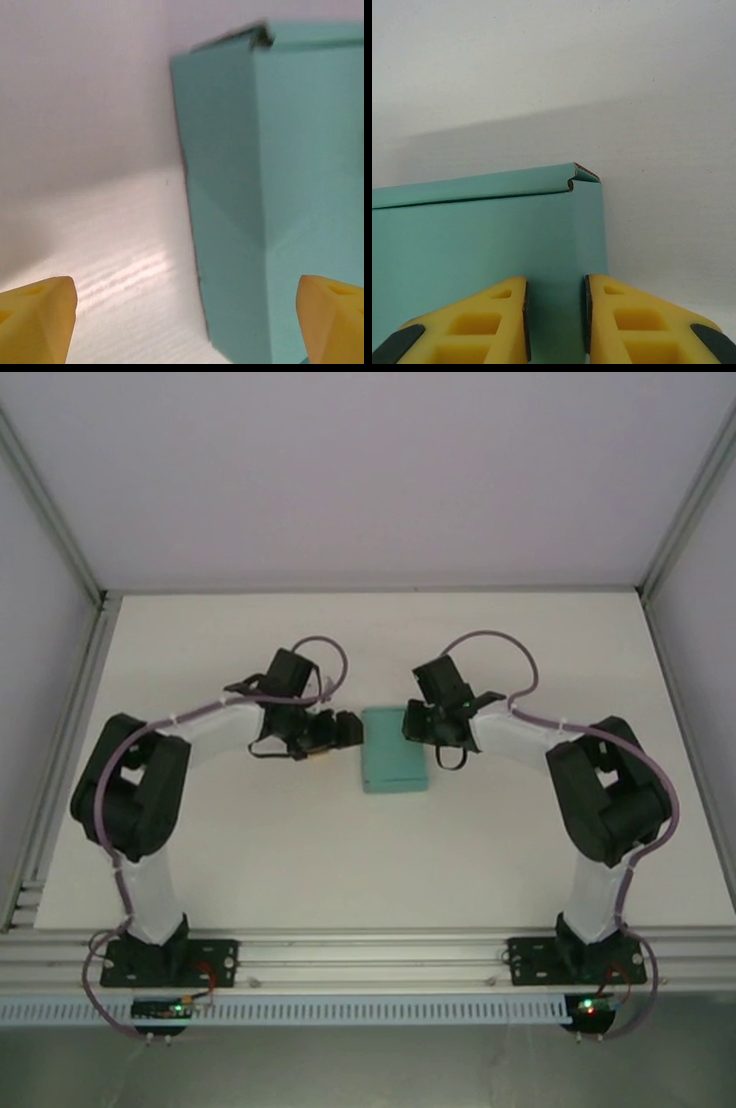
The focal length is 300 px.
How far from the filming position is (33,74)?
3.58 inches

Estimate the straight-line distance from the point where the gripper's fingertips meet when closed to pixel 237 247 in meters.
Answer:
0.033

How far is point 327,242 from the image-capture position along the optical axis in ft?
0.410

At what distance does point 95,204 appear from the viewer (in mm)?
110

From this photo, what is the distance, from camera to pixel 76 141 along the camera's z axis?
0.335 feet

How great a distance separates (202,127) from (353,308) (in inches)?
2.84

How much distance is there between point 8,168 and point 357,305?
0.342 feet

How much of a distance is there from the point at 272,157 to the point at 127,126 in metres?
0.054

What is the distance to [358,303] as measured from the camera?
71 mm

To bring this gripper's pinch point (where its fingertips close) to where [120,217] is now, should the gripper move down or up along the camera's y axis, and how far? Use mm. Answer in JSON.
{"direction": "up", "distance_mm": 21}

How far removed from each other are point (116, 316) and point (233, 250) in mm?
56

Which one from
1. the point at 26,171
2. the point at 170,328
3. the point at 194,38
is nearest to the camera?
the point at 26,171

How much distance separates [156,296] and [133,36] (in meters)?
0.107

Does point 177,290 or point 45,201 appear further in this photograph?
point 177,290

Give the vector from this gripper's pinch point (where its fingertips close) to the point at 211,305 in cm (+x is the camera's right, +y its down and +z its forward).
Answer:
(1.5, 2.5, 5.0)

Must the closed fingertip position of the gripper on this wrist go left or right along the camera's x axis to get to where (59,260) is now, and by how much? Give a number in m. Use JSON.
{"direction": "left", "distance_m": 0.044}

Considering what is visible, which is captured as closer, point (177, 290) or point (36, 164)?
point (36, 164)

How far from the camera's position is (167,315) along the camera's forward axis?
0.454 ft

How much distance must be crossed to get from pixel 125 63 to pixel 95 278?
0.268 ft

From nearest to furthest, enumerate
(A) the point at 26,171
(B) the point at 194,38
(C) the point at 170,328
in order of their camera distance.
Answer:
(A) the point at 26,171 → (B) the point at 194,38 → (C) the point at 170,328

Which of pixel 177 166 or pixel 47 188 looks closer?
pixel 47 188

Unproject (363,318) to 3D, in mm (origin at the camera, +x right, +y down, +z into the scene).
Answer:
(40, 30, 65)

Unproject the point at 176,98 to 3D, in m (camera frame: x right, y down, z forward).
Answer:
(-0.002, -0.033, 0.118)

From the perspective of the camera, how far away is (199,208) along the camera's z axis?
0.128 m

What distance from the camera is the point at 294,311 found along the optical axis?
12.2cm

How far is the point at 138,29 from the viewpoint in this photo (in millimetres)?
107

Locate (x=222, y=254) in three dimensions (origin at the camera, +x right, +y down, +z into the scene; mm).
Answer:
(17, 31, 125)
